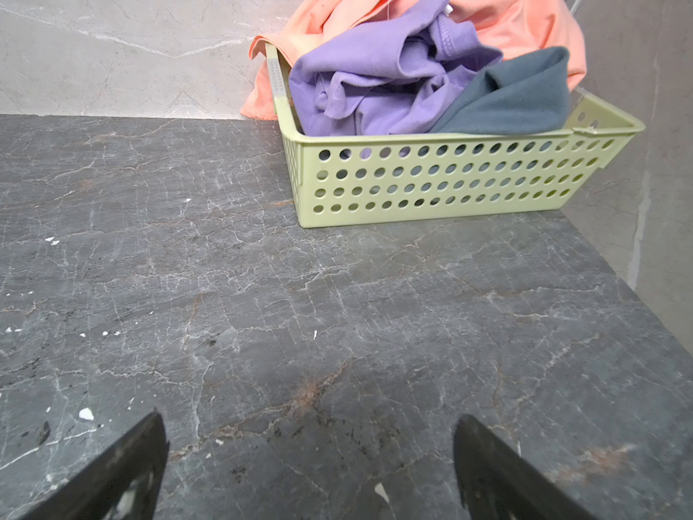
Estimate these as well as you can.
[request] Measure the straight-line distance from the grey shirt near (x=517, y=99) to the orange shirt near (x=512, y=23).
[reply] Somewhere around 0.080 m.
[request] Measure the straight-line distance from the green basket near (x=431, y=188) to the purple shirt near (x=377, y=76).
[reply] Somewhere around 0.095 m.
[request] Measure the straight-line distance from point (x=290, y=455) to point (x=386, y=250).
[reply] Somewhere around 0.161 m.
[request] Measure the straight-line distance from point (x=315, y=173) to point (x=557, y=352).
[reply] Somewhere around 0.203 m.
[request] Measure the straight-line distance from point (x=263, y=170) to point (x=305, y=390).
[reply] Somewhere around 0.222 m.
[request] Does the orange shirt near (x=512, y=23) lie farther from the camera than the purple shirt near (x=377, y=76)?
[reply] yep
